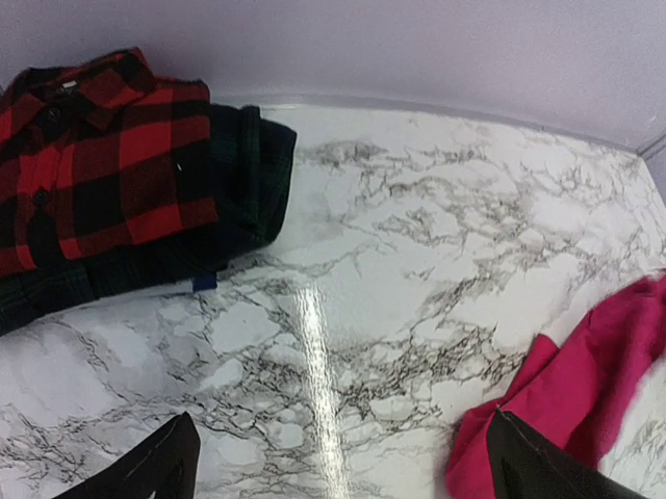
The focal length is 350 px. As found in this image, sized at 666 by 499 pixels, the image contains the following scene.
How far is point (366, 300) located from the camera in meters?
0.313

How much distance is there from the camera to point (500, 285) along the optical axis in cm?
35.1

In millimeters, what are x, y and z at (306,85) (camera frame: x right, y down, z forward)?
(-40, -205, 387)

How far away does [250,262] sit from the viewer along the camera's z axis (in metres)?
0.303

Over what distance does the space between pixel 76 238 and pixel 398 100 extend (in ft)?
1.281

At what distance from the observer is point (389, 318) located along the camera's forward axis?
12.26 inches

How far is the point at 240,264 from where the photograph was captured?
11.82 inches

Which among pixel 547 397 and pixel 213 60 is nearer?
pixel 547 397

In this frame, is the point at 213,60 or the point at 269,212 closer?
the point at 269,212

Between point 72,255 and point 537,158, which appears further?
point 537,158

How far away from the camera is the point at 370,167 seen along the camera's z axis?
36.8 centimetres

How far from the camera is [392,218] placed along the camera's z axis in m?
0.350

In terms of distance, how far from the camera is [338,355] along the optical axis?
0.290 m

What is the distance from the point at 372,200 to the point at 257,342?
0.588 ft

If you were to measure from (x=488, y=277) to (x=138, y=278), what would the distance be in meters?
0.329

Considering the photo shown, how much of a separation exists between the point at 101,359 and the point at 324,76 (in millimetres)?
377

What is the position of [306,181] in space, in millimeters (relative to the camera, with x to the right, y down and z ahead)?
(-33, -75, 345)
